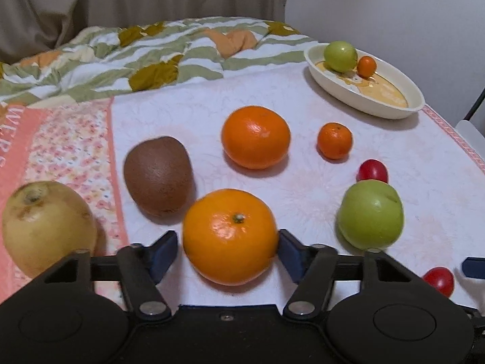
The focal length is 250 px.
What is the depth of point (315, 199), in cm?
20.1
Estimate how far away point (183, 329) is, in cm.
5.4
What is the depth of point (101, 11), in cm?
96.5
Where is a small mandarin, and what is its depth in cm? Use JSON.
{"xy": [334, 140], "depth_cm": 21.6}
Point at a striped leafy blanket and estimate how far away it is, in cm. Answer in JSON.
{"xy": [160, 54], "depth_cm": 76.1}
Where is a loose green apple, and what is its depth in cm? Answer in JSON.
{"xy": [371, 213], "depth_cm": 14.4}
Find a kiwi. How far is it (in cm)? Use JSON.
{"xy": [158, 176], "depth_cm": 16.8}
